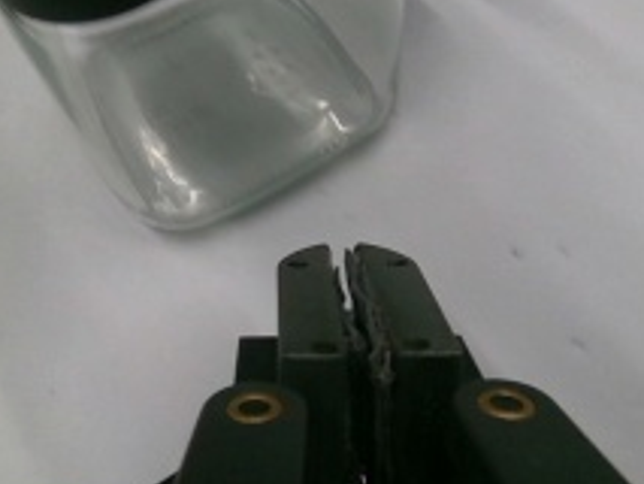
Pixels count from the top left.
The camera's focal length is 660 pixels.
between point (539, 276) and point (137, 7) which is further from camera Point (539, 276).
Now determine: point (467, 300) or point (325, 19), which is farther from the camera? Point (325, 19).
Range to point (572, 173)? Approximately 15.5 cm.
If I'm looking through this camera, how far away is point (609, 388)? Approximately 13.1 cm.
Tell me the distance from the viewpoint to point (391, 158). Approximately 15.9 cm.
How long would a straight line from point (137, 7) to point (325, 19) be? Approximately 10.1 cm.
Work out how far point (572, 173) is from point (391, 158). Approximately 4.2 cm.
